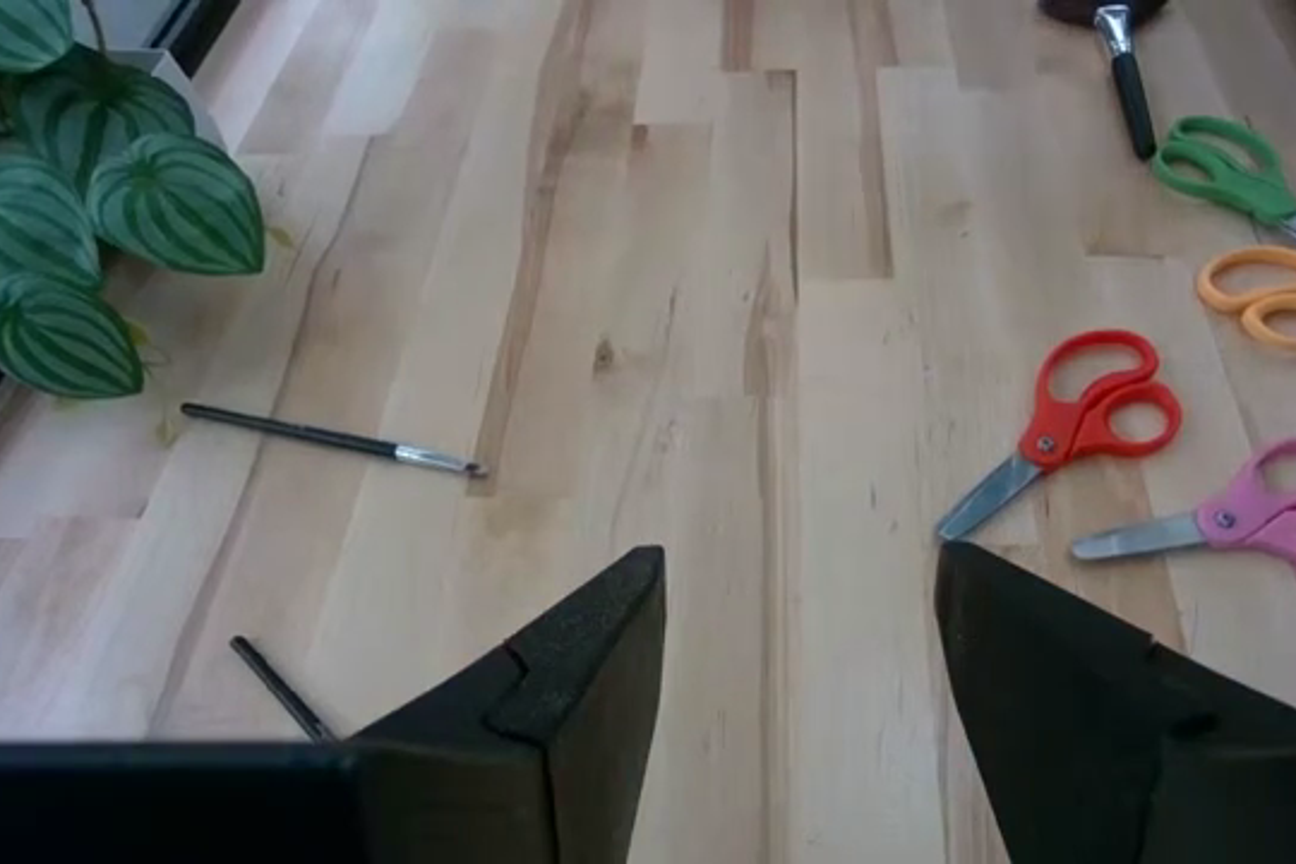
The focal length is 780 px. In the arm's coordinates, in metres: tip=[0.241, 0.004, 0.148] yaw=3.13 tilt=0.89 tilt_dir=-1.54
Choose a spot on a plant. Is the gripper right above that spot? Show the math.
Plant: pixel (90, 169)
Going straight down, the gripper lands at: (797, 759)
Error right in the picture ~ -0.273 m
Error up in the picture ~ 0.211 m
Picture right, in the arm's axes = (cos(yaw), sin(yaw)) = (cos(3.13), sin(3.13)) = (-1.000, 0.012)
Picture up, in the arm's axes = (-sin(yaw), cos(yaw)) = (-0.012, -1.000)
Move = error right * picture right + error up * picture up = -0.273 * (-1.000, 0.012) + 0.211 * (-0.012, -1.000) = (0.270, -0.214) m
Goal = tip + move = (0.241, 0.004) + (0.270, -0.214) = (0.511, -0.210) m
Distance to move = sqrt(0.270**2 + (-0.214)**2) = 0.345 m
Lined up (within 0.02 m)? 0.345 >= 0.02, so no
